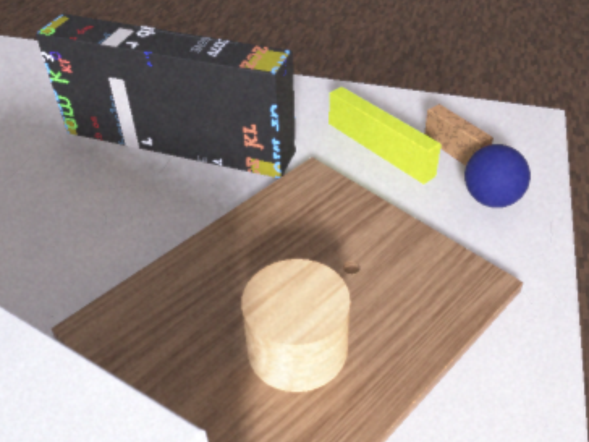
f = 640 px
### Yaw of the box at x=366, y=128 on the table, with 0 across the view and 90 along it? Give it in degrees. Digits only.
49

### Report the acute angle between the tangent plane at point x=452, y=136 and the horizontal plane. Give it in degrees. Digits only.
89

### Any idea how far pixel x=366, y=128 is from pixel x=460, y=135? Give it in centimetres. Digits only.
6.8

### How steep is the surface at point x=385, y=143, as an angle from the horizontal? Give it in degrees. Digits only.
90

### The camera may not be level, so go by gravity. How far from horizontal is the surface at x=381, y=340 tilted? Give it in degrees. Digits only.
0

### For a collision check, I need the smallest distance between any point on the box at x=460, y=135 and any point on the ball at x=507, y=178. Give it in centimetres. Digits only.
0.8

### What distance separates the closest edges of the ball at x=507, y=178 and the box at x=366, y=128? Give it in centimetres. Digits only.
2.1

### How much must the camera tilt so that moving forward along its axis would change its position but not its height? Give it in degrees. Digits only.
44

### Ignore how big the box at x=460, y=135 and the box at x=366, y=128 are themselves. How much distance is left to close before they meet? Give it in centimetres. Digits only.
2.6

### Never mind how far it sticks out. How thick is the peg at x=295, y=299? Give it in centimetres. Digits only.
5.3

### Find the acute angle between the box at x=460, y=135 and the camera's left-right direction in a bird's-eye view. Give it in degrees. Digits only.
54

